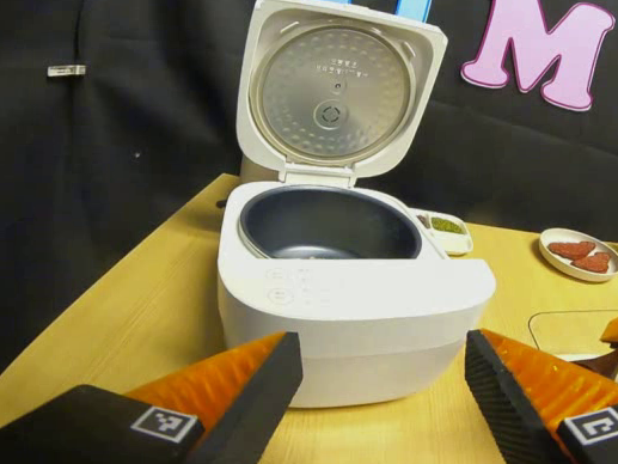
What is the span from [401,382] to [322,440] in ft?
0.334

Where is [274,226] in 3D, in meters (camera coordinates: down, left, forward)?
(-0.007, 0.044, 0.482)

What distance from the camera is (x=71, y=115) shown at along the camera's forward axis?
734 millimetres

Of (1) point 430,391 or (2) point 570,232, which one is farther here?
(2) point 570,232

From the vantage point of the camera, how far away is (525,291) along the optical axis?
22.66 inches

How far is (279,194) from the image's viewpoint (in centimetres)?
47.0

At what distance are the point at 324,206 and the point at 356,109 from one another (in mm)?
149

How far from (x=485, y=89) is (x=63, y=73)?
3.103ft

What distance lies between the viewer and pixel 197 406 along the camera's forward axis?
10.2 cm

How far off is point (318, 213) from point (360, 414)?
11.43 inches

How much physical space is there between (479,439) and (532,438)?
1.068 feet

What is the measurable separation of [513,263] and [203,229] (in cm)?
57.5

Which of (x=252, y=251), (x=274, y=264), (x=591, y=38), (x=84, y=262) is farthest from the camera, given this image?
(x=84, y=262)

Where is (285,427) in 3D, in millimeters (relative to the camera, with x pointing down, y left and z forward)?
(217, 32, 328)

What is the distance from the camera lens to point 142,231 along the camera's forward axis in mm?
984

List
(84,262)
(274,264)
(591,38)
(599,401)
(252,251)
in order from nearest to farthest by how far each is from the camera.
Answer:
(599,401) < (274,264) < (252,251) < (591,38) < (84,262)

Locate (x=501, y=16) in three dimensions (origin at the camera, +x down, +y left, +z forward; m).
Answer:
(-0.509, -0.396, 0.607)

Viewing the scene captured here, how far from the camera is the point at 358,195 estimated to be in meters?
0.493

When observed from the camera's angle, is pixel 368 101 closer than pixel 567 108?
Yes

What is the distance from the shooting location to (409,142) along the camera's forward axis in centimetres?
48.4

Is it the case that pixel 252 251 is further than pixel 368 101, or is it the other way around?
pixel 368 101

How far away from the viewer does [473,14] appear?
24.36 inches

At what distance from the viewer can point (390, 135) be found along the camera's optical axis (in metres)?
0.478
